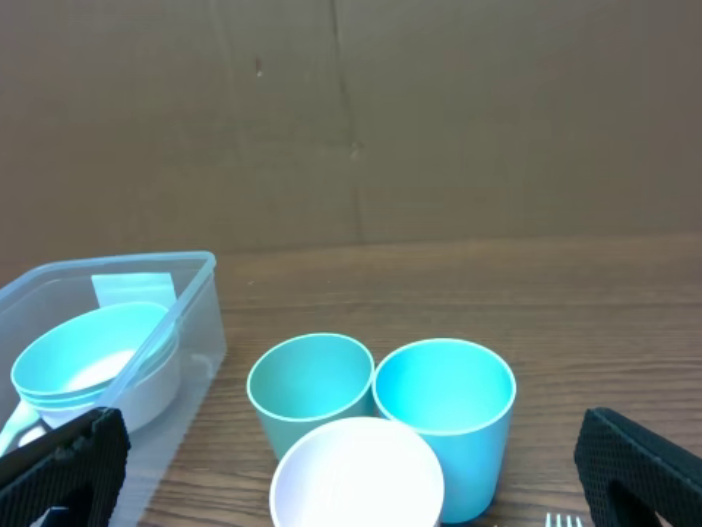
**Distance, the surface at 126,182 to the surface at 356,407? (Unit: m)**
0.540 meters

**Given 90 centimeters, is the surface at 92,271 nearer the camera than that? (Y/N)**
Y

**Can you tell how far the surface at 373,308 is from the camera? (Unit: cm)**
49.4 centimeters

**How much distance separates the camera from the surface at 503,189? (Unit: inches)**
22.7 inches

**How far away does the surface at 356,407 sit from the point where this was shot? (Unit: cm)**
25.1 centimeters

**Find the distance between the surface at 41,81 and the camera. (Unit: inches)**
23.6 inches

